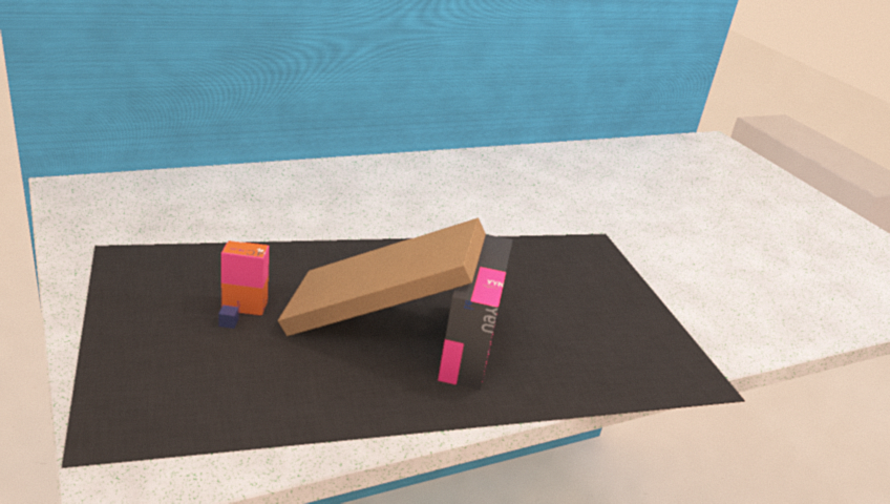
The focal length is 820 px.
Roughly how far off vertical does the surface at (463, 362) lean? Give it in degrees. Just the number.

0

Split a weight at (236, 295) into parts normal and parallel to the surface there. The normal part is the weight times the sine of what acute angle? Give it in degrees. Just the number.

0

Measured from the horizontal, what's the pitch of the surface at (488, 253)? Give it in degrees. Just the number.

0

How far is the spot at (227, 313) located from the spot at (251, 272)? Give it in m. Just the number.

0.051

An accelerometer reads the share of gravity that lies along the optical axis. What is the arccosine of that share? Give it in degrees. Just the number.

59

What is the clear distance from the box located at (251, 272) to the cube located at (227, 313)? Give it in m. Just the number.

0.012

